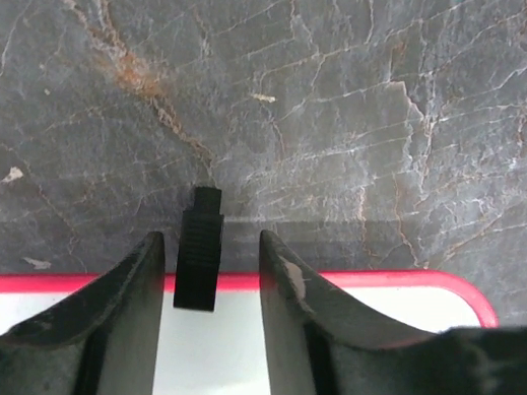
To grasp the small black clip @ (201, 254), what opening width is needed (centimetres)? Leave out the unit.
1.3
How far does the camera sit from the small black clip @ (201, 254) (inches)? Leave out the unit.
5.4
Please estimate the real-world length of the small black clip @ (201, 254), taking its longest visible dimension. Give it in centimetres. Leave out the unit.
4.1
